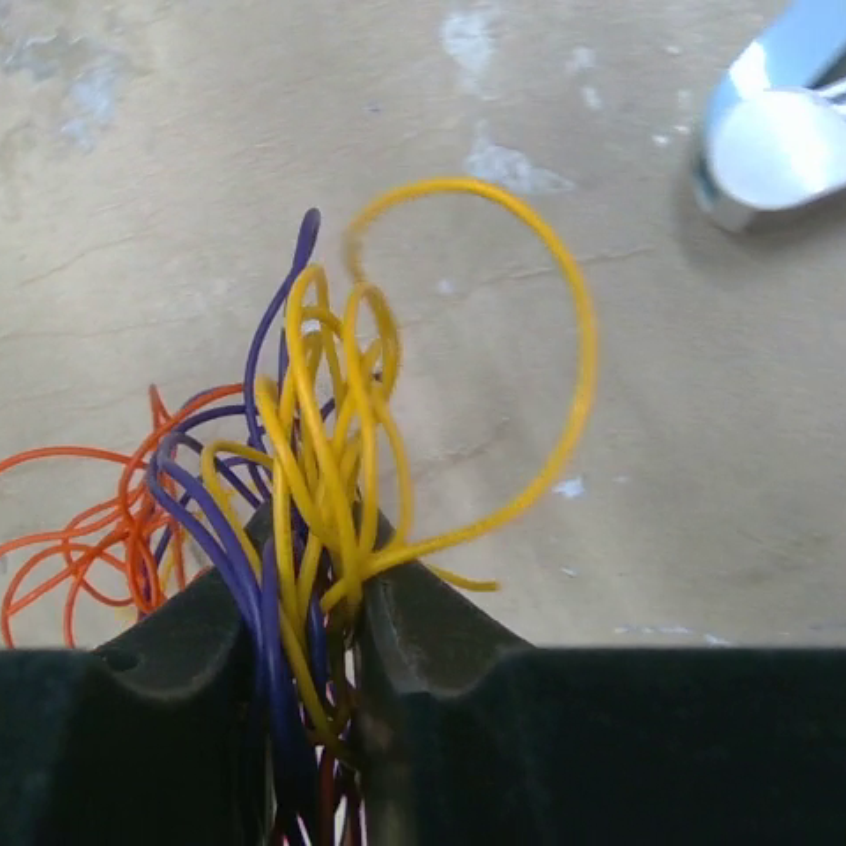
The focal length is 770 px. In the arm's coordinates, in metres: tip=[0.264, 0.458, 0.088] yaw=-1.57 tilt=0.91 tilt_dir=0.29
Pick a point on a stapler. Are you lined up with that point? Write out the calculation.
Stapler: pixel (802, 140)
Spot straight below the gripper: (408, 480)
Offset right in the image ≈ 0.091 m
Offset up in the image ≈ 0.076 m
Image right, in the arm's axes = (cos(yaw), sin(yaw)) = (cos(-1.57), sin(-1.57)) = (0.001, -1.000)
Image up, in the arm's axes = (-sin(yaw), cos(yaw)) = (1.000, 0.001)
Move = offset right × image right + offset up × image up = 0.091 × (0.001, -1.000) + 0.076 × (1.000, 0.001) = (0.076, -0.091) m
New position = tip + move = (0.264, 0.458) + (0.076, -0.091) = (0.340, 0.367) m
Distance to move = √(0.076² + (-0.091)²) = 0.119 m
Lined up (within 0.02 m)? 0.119 ≥ 0.02, so no
